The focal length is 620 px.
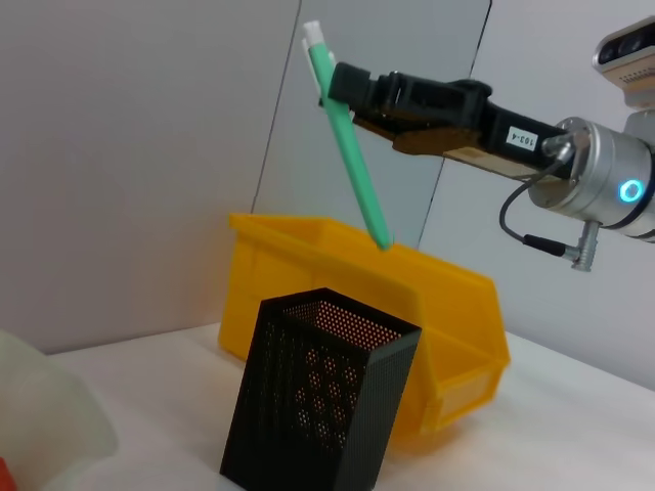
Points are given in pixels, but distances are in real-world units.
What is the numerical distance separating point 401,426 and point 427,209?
1.723 ft

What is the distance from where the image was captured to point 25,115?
38.9cm

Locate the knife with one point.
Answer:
(354, 153)

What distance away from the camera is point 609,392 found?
0.70m

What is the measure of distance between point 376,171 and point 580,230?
0.29 metres

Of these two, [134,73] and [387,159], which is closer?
[134,73]

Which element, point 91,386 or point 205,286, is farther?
point 205,286

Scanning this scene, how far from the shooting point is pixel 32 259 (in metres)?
0.42

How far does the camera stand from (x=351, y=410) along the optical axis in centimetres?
31.9

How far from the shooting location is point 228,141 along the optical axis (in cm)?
53.5

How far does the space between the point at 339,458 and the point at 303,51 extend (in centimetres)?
38.5

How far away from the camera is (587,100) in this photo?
807 millimetres

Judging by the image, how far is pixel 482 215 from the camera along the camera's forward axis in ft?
2.88

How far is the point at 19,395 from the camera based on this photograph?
321 millimetres

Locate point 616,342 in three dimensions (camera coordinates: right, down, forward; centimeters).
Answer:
(37.8, 12.0, 80.4)

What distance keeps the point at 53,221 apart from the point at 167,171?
0.322ft

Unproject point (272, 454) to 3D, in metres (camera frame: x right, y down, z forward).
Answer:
(-0.026, 0.113, 0.343)

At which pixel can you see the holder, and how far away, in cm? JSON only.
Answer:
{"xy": [317, 399], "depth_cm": 32.8}

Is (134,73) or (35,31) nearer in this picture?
(35,31)
